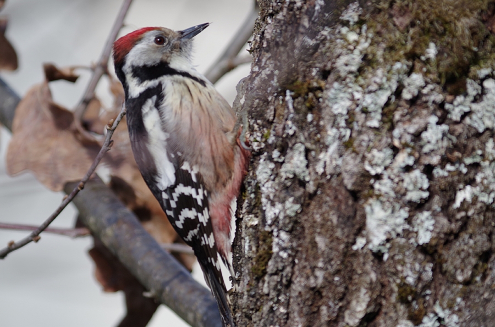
How far back from the lens is the curled dead leaf located at (x=47, y=141)? 425 mm.
What depth does the camera see the spot at pixel (x=264, y=63) at? 277 mm.
Please tell me the depth of the spot at pixel (x=212, y=186) as seen from the camera. 342 mm.
From where this photo was taken, how far away is the spot at pixel (x=348, y=97)? 256 mm.
Give me the range from the camera to the spot at pixel (x=403, y=166). 249 mm.
